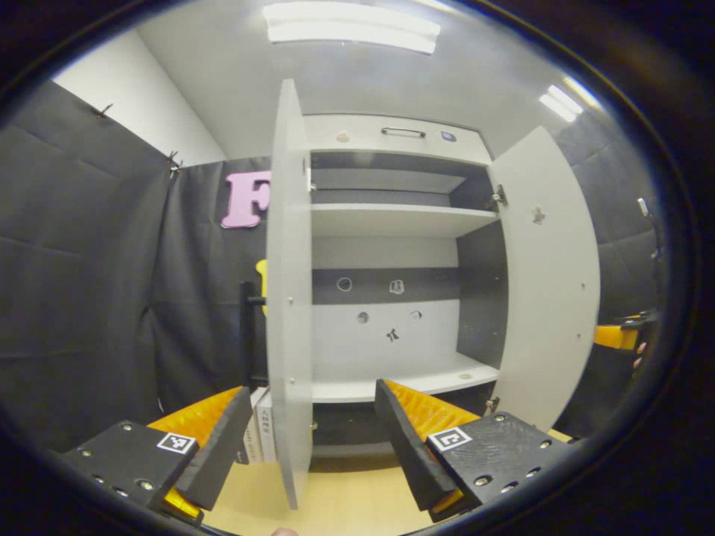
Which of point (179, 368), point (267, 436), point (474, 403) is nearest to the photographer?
point (267, 436)

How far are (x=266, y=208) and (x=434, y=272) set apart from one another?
750 millimetres

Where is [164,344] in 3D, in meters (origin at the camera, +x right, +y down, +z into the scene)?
(-0.772, 0.366, 0.687)

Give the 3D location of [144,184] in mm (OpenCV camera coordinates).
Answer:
(-900, -434, 665)

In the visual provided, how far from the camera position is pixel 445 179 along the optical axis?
68.4 cm

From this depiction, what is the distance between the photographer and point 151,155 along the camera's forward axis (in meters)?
0.684

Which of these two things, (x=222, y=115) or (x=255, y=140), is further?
(x=255, y=140)

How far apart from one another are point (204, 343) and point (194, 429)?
90.9 cm

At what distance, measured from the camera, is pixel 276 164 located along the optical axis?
217 mm

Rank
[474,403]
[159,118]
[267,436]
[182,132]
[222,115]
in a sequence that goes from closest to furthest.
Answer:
[267,436], [474,403], [159,118], [182,132], [222,115]

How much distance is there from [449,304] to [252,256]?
2.551 ft

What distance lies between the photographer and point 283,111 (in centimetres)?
23.2

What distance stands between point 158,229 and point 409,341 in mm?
1148

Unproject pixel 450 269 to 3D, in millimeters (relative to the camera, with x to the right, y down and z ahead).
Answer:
(327, 6, 790)

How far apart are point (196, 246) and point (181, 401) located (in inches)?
31.68

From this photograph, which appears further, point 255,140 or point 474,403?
point 255,140

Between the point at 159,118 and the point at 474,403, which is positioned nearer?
the point at 474,403

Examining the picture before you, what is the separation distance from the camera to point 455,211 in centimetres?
53.7

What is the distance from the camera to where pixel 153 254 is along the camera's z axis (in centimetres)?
73.5

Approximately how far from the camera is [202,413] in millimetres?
83

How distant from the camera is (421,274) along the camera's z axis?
771 mm

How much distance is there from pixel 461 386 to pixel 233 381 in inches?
32.88

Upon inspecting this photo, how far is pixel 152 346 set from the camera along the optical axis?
2.077ft
